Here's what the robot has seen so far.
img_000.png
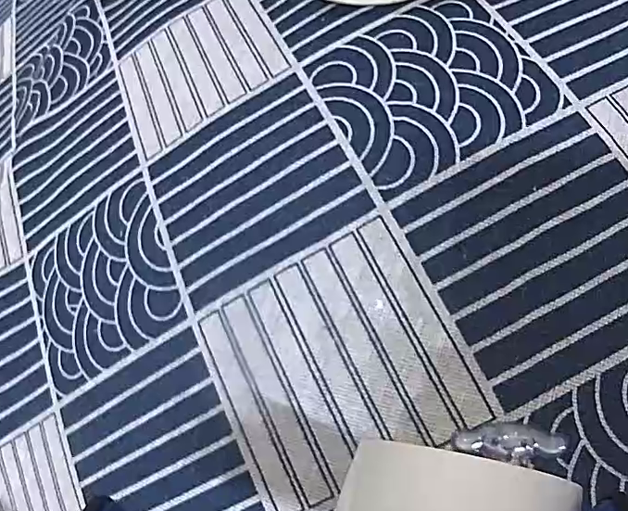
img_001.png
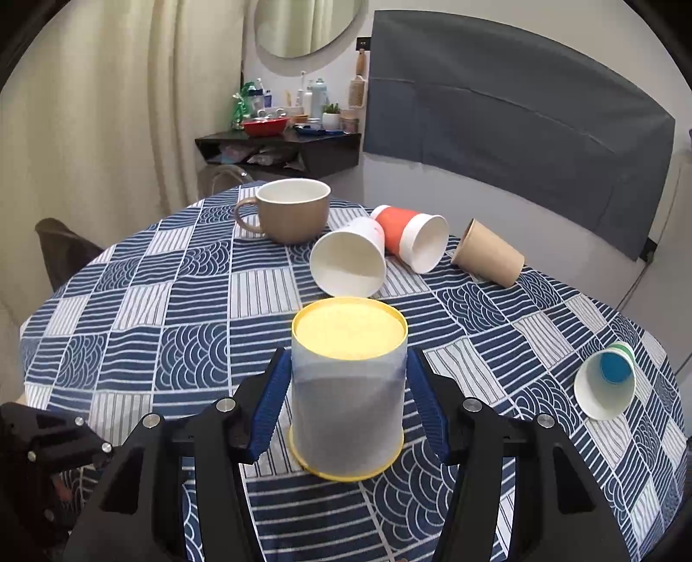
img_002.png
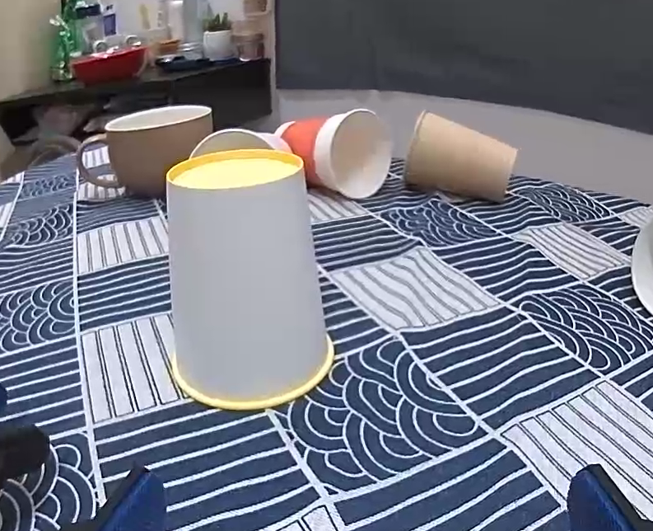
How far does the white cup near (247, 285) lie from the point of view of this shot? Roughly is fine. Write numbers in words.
eighteen centimetres
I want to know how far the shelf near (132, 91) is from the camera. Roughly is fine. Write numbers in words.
eighty-nine centimetres
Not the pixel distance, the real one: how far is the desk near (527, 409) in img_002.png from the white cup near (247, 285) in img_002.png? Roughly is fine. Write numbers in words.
thirteen centimetres
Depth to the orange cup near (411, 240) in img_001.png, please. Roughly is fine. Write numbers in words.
twenty-eight centimetres
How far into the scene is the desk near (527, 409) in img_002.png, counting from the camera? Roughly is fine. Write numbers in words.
nineteen centimetres
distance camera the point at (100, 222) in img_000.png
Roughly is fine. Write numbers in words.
twenty-three centimetres
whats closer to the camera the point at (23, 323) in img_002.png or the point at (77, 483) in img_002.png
the point at (77, 483) in img_002.png
